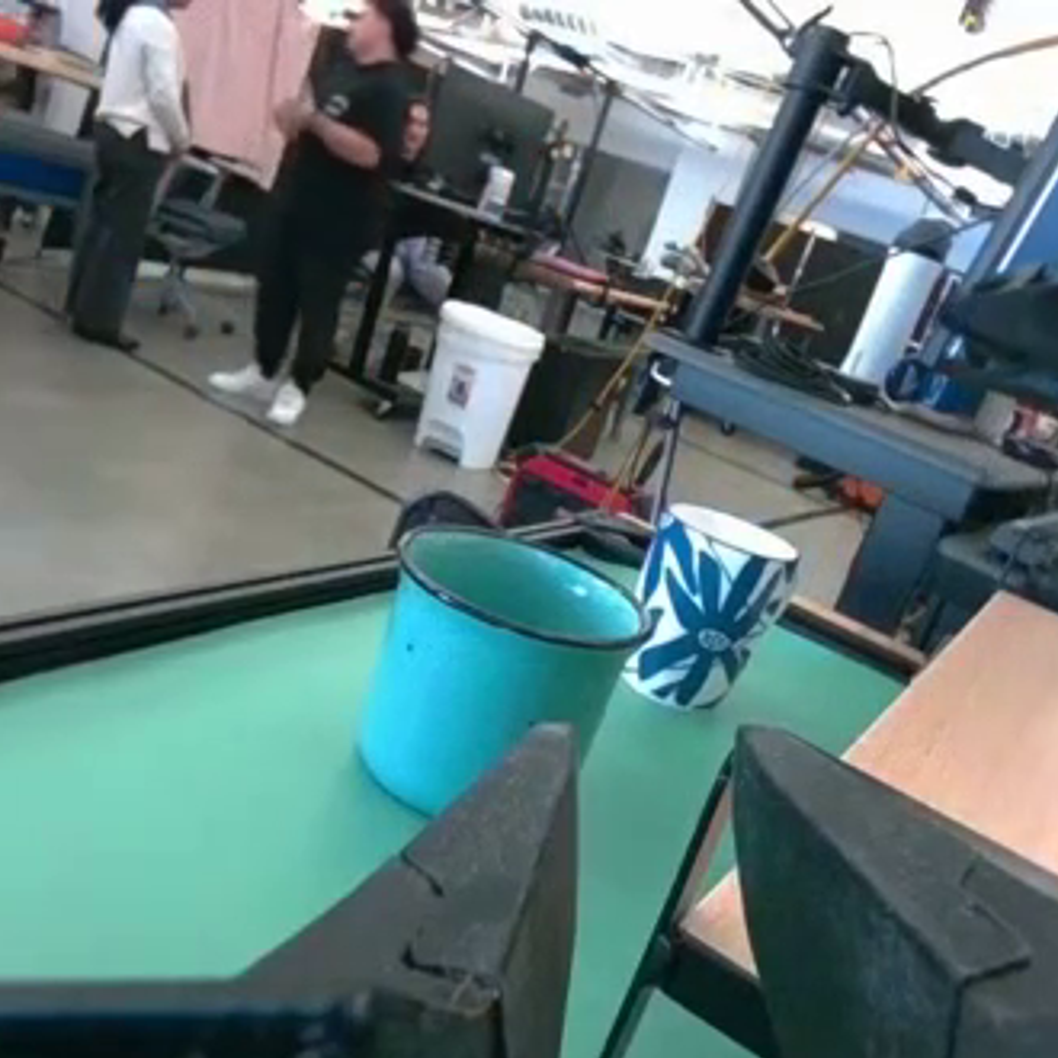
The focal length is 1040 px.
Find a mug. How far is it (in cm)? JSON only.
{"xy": [722, 562], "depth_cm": 57.0}
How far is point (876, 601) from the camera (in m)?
1.207
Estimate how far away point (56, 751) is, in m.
0.382
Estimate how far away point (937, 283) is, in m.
1.408
